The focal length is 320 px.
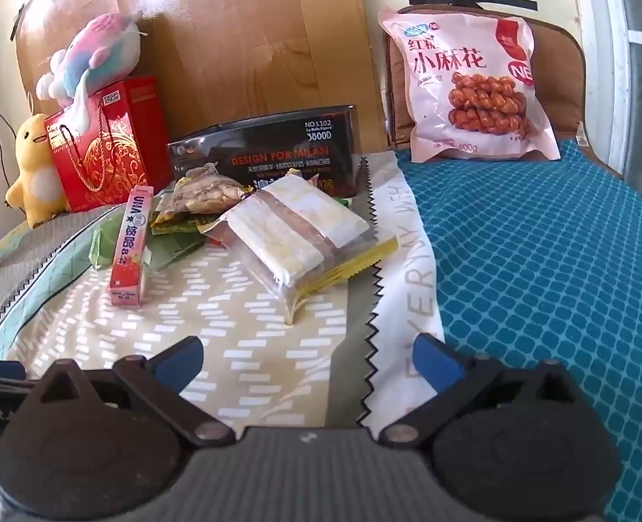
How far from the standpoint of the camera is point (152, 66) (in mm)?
428

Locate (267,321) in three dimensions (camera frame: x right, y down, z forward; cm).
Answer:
(-3.1, 3.5, 18.1)

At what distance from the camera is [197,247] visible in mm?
268

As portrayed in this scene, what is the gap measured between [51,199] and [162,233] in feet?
1.462

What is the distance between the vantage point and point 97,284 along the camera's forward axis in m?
0.241

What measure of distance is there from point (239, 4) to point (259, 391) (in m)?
0.516

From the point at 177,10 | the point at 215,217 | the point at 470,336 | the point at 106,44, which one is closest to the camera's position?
the point at 470,336

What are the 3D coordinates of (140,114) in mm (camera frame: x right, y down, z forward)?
(-280, -231, 407)

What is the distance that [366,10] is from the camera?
0.368 metres

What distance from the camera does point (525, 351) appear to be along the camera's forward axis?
0.134 m

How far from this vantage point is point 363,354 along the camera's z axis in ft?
0.487

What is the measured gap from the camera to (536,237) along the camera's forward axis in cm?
20.9

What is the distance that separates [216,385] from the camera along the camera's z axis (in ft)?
0.488

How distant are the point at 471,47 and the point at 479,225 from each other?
0.272 m

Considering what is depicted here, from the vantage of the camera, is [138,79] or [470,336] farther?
[138,79]

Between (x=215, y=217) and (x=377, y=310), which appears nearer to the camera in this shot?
(x=377, y=310)

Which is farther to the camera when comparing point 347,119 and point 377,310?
point 347,119

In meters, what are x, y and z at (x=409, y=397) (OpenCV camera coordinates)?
(0.040, 0.061, 0.130)

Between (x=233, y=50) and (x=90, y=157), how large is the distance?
295 millimetres

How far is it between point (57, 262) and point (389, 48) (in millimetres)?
535

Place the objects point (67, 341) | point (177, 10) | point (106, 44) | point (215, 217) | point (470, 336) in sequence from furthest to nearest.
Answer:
1. point (177, 10)
2. point (106, 44)
3. point (215, 217)
4. point (67, 341)
5. point (470, 336)

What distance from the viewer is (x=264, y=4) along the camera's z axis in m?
0.362

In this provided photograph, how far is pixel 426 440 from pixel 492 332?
118 millimetres
